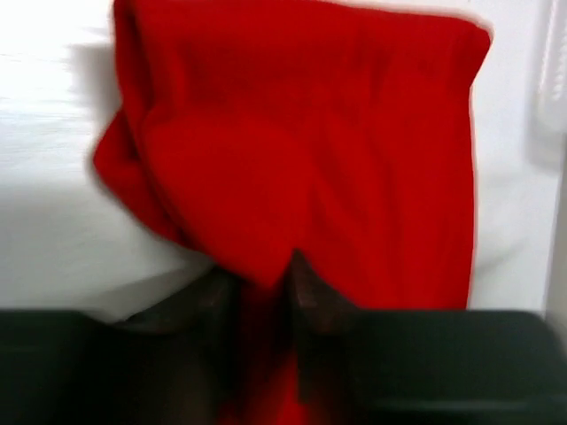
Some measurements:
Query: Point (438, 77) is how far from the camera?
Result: roughly 220 millimetres
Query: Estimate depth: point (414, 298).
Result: roughly 226 millimetres
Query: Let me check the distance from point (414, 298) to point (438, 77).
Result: roughly 143 millimetres
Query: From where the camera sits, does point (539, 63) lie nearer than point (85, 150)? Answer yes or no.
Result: no
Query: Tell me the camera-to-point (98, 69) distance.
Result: roughly 106 millimetres
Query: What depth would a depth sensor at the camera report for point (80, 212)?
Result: roughly 107 millimetres
